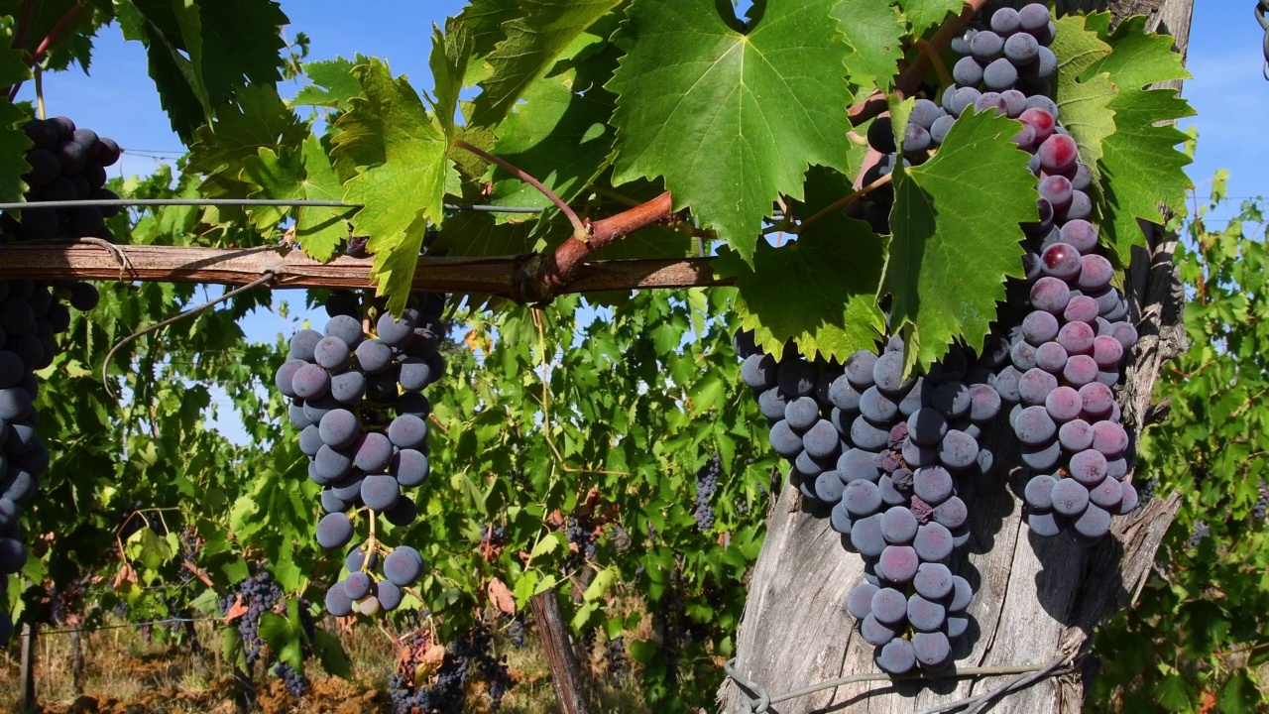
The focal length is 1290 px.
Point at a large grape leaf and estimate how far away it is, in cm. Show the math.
Location: (959, 235)
Edge pixels: (923, 370), (993, 113)
Size in pixels = √((993 - 923)² + (370 - 113)²) = 266 px
Physical size ≈ 10.5 cm
Depth = focal length × physical size / size in pixels = 1290 × 10.5 / 266 = 50.9 cm
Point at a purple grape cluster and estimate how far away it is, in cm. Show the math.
Location: (888, 478)
Edge pixels: (851, 356), (944, 665)
Size in pixels = √((944 - 851)² + (665 - 356)²) = 323 px
Physical size ≈ 14.1 cm
Depth = focal length × physical size / size in pixels = 1290 × 14.1 / 323 = 56.3 cm
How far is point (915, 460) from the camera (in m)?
0.551
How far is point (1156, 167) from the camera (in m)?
0.582
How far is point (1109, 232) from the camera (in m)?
0.579
